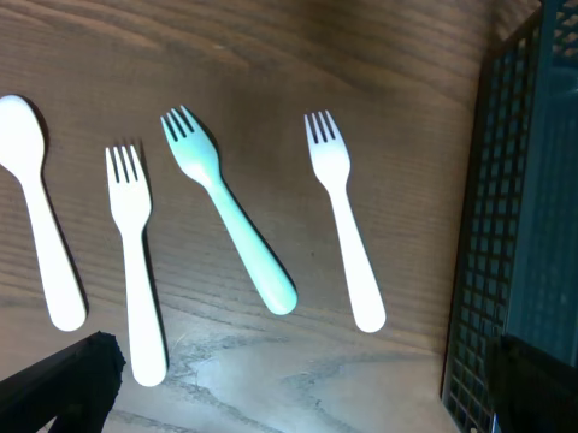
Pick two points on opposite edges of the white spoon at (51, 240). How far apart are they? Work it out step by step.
Real span ≈ 15.7 cm
Endpoints: (0, 99), (81, 323)
Apparent span = √((81 - 0)² + (323 - 99)²) = 238 px
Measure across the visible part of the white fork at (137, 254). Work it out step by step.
Real span ≈ 16.3 cm
Endpoints: (123, 147), (154, 384)
Apparent span = √((154 - 123)² + (384 - 147)²) = 239 px
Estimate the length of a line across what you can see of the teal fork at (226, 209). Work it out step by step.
Real span ≈ 15.9 cm
Endpoints: (171, 111), (285, 313)
Apparent span = √((285 - 171)² + (313 - 111)²) = 232 px
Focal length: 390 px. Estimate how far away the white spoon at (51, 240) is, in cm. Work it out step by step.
Depth = focal length × real span / apparent span = 390 × 15.7 / 238 = 25.7 cm
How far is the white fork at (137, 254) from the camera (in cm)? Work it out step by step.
Depth = focal length × real span / apparent span = 390 × 16.3 / 239 = 26.6 cm
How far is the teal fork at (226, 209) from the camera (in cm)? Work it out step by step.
Depth = focal length × real span / apparent span = 390 × 15.9 / 232 = 26.7 cm
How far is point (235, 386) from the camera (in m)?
0.272
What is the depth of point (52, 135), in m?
0.260
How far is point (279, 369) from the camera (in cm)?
27.5
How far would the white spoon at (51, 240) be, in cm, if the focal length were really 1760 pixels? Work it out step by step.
Depth = focal length × real span / apparent span = 1760 × 15.7 / 238 = 116.1 cm
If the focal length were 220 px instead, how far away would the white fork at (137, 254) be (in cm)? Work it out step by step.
Depth = focal length × real span / apparent span = 220 × 16.3 / 239 = 15.0 cm
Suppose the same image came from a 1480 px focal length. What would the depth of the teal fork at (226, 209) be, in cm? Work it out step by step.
Depth = focal length × real span / apparent span = 1480 × 15.9 / 232 = 101.4 cm
